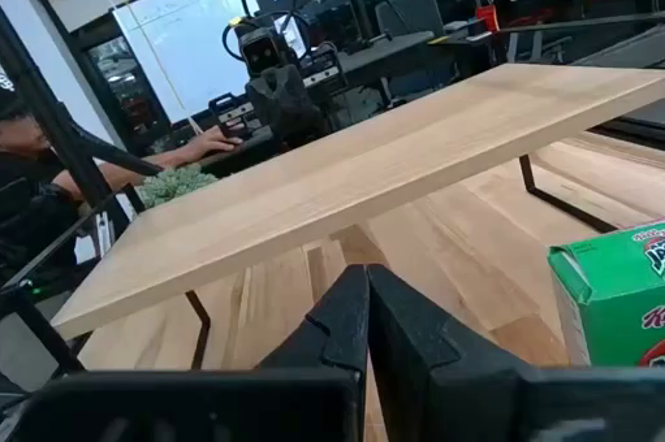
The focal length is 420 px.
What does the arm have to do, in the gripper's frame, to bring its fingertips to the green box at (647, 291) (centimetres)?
Right: 10 cm, then down: 3 cm, then forward: 4 cm

